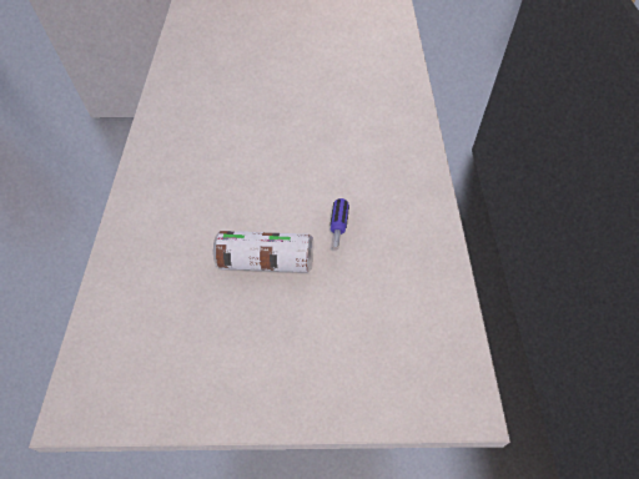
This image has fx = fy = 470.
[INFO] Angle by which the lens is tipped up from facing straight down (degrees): 35
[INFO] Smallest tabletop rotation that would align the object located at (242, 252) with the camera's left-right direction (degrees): 3
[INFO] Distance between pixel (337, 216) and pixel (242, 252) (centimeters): 15.3
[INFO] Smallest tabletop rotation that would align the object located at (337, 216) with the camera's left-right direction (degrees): 82
